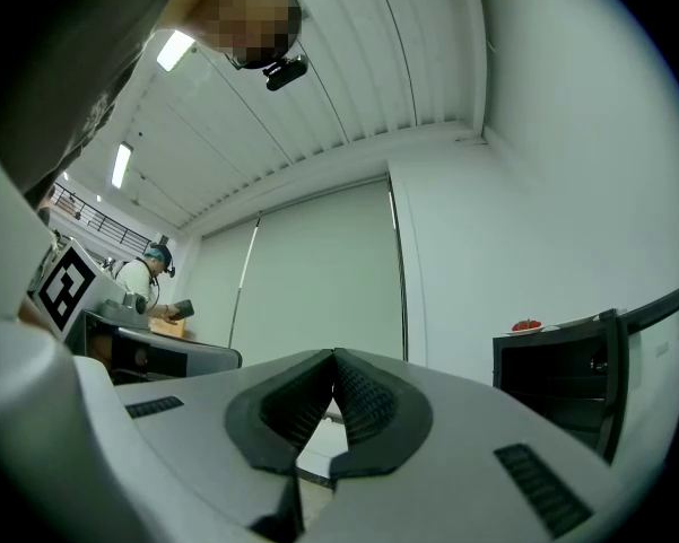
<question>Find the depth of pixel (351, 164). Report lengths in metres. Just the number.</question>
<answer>1.50</answer>
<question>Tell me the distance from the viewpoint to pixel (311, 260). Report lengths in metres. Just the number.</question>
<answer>1.53</answer>
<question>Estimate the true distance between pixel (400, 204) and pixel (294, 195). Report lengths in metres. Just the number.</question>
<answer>1.32</answer>
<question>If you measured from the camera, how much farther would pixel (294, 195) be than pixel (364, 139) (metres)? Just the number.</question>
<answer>0.46</answer>
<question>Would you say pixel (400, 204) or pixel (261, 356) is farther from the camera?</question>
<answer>pixel (261, 356)</answer>
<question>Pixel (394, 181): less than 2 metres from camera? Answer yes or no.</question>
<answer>yes</answer>
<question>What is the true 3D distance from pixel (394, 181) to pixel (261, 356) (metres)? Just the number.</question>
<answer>1.90</answer>
